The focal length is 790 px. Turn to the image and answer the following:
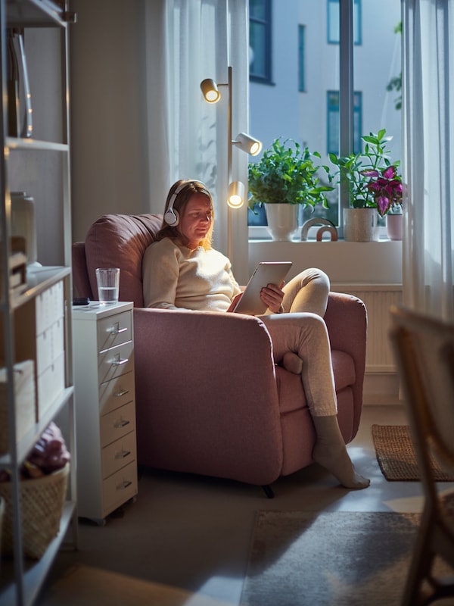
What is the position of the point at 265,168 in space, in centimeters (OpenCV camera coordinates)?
(20, -69, 407)

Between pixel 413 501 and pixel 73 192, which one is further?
pixel 73 192

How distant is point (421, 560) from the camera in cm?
161

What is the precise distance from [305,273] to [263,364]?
675 mm

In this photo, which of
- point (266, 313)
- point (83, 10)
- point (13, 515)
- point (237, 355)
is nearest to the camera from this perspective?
point (13, 515)

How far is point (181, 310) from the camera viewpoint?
2799 millimetres

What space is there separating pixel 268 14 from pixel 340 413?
2.36m

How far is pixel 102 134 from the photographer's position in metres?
4.02

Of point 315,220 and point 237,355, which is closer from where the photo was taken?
point 237,355

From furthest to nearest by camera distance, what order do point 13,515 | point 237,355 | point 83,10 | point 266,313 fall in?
1. point 83,10
2. point 266,313
3. point 237,355
4. point 13,515

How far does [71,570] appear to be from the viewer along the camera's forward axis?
2.18 metres

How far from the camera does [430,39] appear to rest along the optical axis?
3.84 m

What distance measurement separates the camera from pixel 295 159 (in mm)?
4121

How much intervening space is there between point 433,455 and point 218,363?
1105 millimetres

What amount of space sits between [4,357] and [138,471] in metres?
1.21

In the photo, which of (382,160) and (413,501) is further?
(382,160)

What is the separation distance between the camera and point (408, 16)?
12.6 ft

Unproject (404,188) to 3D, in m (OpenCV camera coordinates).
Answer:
(0.87, -0.56, 3.89)

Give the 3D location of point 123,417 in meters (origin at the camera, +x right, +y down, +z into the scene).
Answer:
(-0.34, 0.38, 2.63)

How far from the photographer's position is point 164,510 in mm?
2633

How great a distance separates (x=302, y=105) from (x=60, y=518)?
2929 millimetres

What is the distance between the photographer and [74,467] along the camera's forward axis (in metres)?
2.29

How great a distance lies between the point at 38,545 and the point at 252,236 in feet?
8.57
